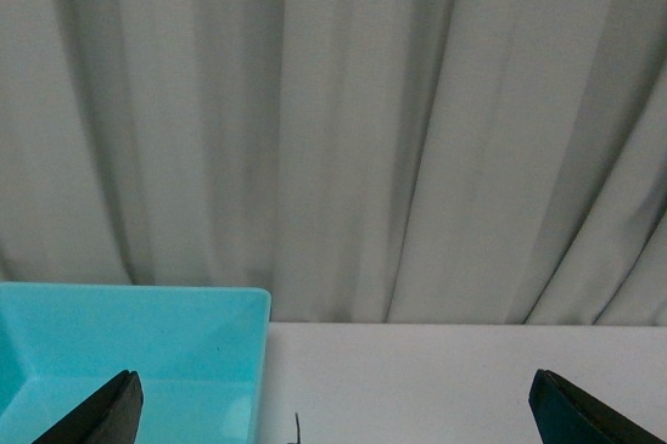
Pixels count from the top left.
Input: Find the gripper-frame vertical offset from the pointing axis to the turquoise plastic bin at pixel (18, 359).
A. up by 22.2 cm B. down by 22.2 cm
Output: B
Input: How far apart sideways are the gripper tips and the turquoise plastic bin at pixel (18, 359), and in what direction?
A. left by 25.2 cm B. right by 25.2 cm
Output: A
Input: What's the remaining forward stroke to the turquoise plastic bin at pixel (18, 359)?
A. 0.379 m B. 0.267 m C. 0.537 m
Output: B
